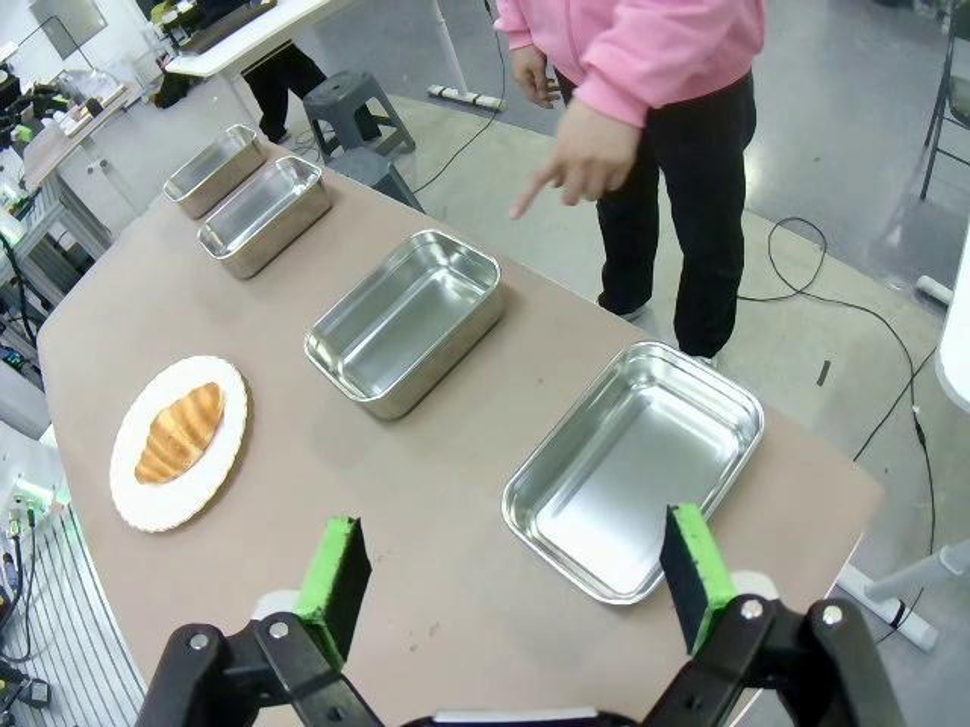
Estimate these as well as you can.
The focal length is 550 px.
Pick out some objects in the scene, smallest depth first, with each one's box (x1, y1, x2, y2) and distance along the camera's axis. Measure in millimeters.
- shallow metal tray: [503, 342, 764, 604]; 434 mm
- white round plate: [109, 356, 249, 532]; 505 mm
- croissant: [135, 382, 224, 485]; 528 mm
- shallow metal tray: [305, 230, 503, 420]; 556 mm
- shallow metal tray: [199, 156, 332, 279]; 755 mm
- shallow metal tray: [164, 124, 264, 218]; 786 mm
- gray plastic stool: [327, 148, 424, 212]; 1552 mm
- gray plastic stool: [303, 71, 415, 156]; 1901 mm

